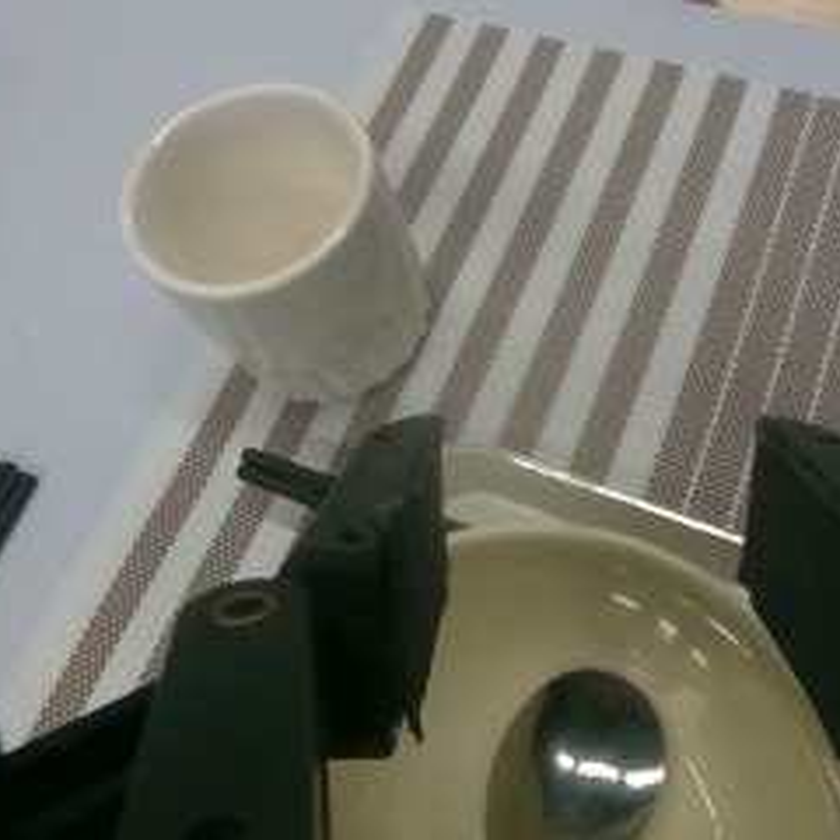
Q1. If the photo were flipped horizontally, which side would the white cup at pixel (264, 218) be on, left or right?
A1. Right.

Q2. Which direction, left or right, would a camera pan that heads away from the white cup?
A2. Right.

